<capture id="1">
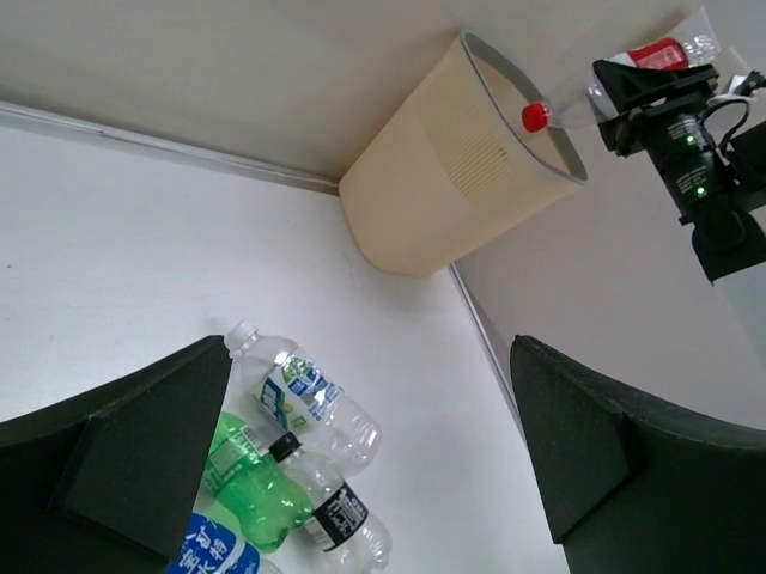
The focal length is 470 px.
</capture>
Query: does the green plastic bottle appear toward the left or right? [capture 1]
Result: Left.
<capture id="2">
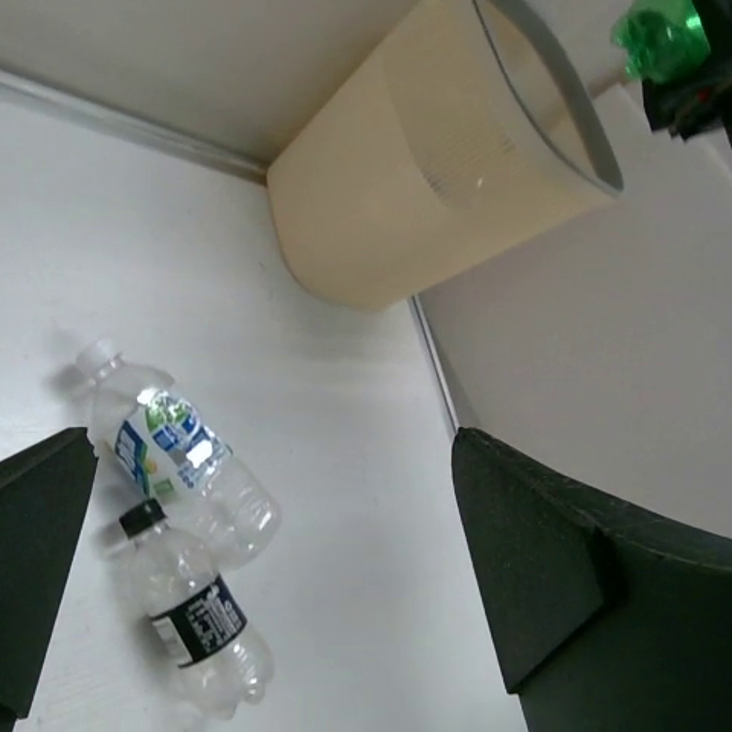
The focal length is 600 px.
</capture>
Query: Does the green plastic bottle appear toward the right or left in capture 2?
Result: Right.
